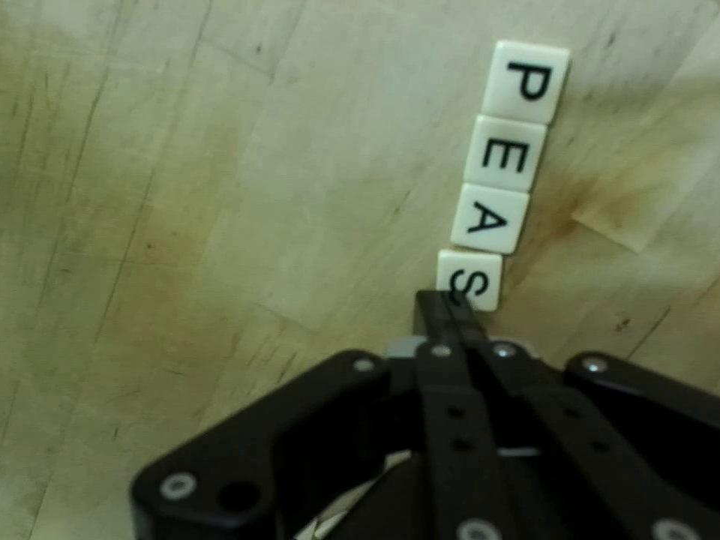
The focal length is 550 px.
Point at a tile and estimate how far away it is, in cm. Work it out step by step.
Pixel: (529, 66)
Edges: (489, 74), (562, 89)
Size in the image = sqrt((562 - 489)^2 + (89 - 74)^2) = 75 px
Actual size: about 1.9 cm
Depth = focal length * actual size / size in the image = 550 * 1.9 / 75 = 13.9 cm
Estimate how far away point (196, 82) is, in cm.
15.9
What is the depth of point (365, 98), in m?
0.154
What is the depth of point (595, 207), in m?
0.157
